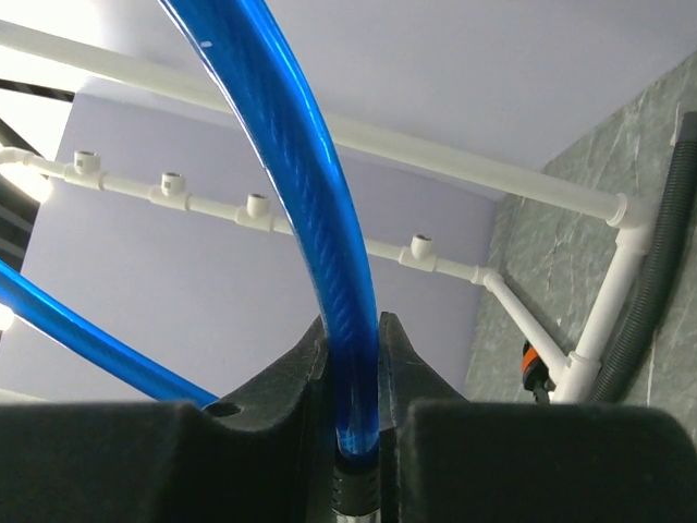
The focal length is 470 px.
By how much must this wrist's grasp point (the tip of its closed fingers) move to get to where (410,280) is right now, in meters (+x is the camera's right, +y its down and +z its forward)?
(0.120, 0.020, 0.794)

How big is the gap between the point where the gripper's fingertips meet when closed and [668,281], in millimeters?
382

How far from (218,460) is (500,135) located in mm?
758

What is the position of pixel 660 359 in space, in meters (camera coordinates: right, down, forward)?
(0.279, 0.087, 0.403)

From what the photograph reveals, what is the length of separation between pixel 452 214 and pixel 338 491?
2.937 feet

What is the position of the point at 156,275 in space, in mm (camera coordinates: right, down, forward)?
(-358, 25, 909)

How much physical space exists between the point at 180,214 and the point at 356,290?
89.5 cm

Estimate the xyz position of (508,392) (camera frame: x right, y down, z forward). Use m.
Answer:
(0.242, 0.199, 0.701)

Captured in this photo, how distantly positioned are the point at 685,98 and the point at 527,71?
0.18m

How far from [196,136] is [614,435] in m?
1.01

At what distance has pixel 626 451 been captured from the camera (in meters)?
0.03

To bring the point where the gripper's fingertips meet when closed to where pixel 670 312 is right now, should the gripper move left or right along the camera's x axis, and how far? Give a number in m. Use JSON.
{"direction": "right", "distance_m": 0.285}

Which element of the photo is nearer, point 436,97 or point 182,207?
point 436,97

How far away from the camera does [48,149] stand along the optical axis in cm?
133.9

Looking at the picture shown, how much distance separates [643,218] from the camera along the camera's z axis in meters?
0.43

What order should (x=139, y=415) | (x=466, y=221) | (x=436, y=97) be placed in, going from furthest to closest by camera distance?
(x=466, y=221) > (x=436, y=97) > (x=139, y=415)

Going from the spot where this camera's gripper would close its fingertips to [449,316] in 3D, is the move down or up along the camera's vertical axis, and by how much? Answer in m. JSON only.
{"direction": "down", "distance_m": 0.092}

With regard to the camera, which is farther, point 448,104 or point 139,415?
point 448,104

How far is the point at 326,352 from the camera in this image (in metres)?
0.11

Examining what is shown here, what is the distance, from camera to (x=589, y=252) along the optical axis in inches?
22.11

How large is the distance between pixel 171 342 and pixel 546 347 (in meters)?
0.65

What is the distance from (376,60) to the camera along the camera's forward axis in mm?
639

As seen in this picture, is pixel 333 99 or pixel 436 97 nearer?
pixel 436 97

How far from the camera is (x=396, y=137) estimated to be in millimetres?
432

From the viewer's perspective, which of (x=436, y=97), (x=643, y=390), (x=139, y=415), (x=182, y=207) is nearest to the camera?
(x=139, y=415)

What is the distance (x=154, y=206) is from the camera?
930mm

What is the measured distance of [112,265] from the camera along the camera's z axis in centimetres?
90.8
